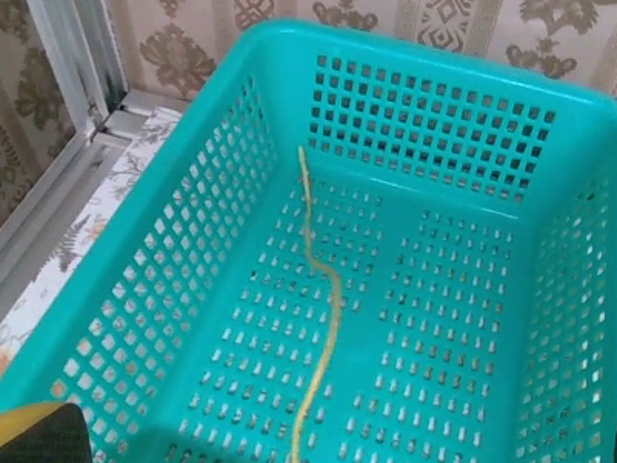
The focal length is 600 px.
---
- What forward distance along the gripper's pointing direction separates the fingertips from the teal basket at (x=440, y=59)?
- About 33.0 cm
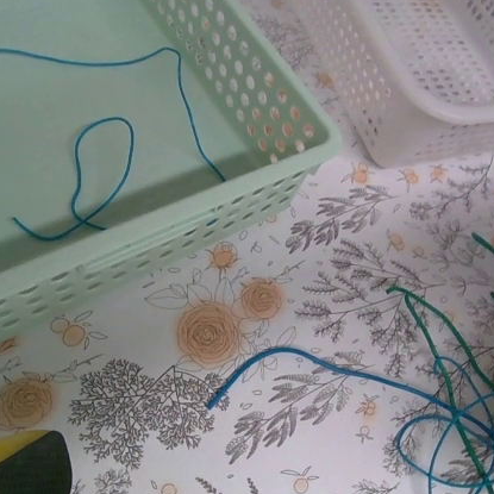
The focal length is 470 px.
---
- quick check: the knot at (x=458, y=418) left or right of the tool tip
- Right
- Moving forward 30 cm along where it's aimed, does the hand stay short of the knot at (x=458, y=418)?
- No
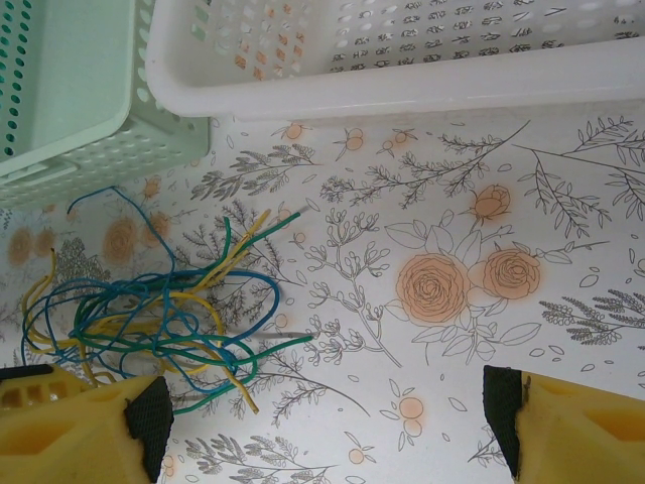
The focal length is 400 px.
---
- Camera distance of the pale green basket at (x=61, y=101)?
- About 40.2 cm
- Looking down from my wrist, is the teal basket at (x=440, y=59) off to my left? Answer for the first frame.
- No
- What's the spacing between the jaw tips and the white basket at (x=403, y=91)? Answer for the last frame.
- About 9.8 cm
